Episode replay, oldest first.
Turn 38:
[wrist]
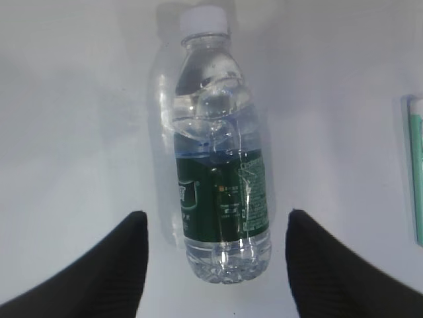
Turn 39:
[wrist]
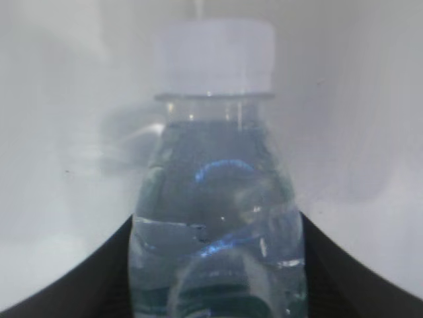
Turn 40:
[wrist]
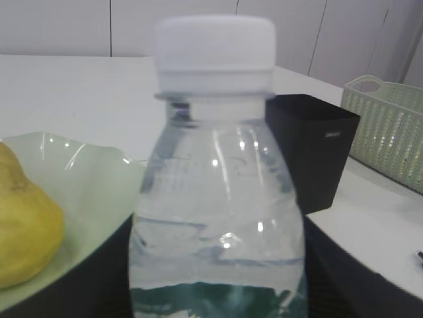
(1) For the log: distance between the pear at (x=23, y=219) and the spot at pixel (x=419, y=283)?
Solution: roughly 291 millimeters
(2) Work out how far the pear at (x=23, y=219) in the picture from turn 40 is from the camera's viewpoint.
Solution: roughly 190 millimeters
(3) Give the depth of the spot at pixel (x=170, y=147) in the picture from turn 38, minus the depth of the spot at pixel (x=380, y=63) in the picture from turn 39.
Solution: 102 millimeters
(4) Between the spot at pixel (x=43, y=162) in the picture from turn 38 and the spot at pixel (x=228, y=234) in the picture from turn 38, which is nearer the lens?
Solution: the spot at pixel (x=228, y=234) in the picture from turn 38
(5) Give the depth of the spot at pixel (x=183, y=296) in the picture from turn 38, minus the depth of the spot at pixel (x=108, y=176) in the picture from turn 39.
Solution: 112 millimeters
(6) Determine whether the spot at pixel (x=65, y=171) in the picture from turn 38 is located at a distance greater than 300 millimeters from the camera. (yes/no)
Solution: no
